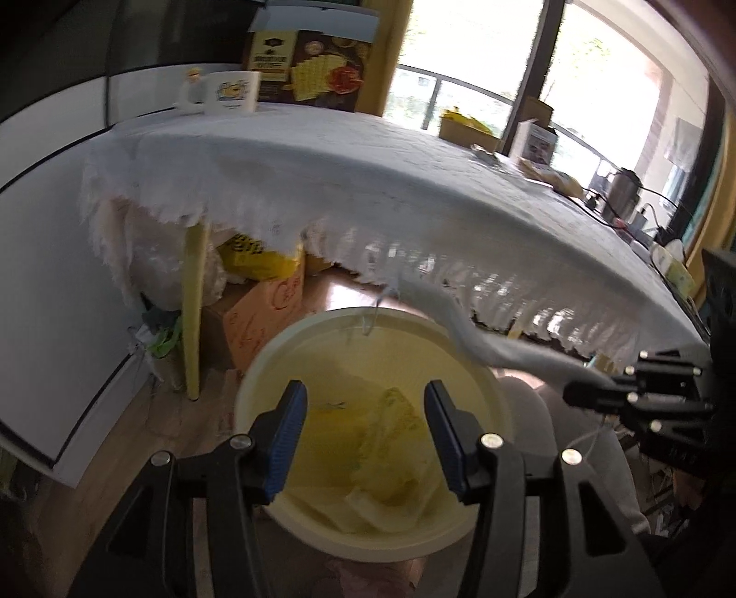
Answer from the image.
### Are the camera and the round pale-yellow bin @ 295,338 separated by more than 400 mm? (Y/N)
N.

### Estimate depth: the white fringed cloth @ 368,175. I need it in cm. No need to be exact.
Approx. 22 cm.

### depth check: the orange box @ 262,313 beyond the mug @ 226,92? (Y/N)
Y.

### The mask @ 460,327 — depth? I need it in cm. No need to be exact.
Approx. 16 cm.

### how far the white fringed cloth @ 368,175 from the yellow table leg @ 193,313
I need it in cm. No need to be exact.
Approx. 49 cm.

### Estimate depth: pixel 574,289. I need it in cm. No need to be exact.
Approx. 22 cm.

